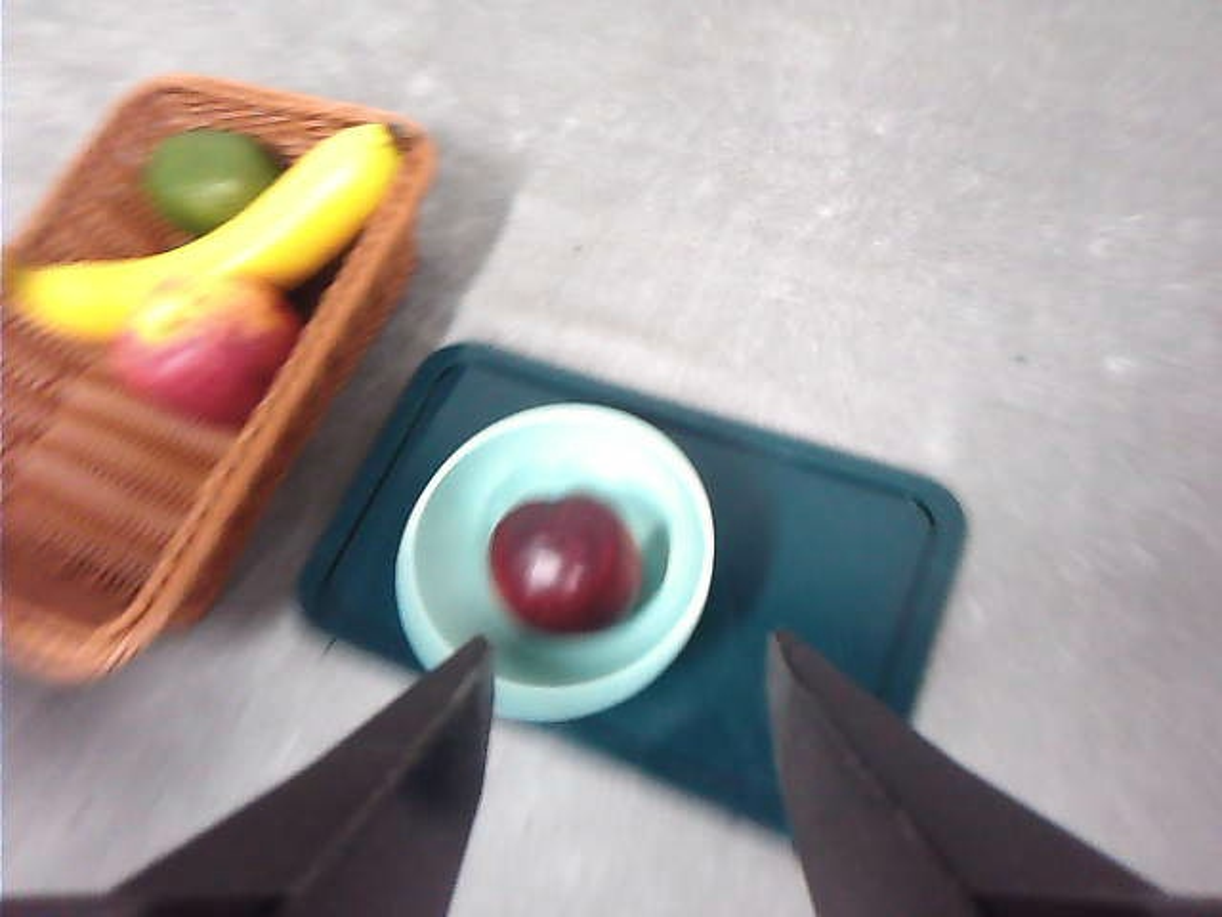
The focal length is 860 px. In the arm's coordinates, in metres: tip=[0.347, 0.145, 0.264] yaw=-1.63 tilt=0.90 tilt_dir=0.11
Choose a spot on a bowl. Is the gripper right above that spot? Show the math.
Bowl: pixel (445, 543)
Going straight down, the gripper lands at: (752, 837)
Offset right in the image ≈ -0.113 m
Offset up in the image ≈ 0.105 m
Image right, in the arm's axes = (cos(yaw), sin(yaw)) = (cos(-1.63), sin(-1.63)) = (-0.059, -0.998)
Image up, in the arm's axes = (-sin(yaw), cos(yaw)) = (0.998, -0.059)
Move = offset right × image right + offset up × image up = -0.113 × (-0.059, -0.998) + 0.105 × (0.998, -0.059) = (0.111, 0.107) m
New position = tip + move = (0.347, 0.145) + (0.111, 0.107) = (0.458, 0.252) m
Length of the move = √(0.111² + 0.107²) = 0.154 m
Lined up (within 0.02 m)? 0.154 ≥ 0.02, so no
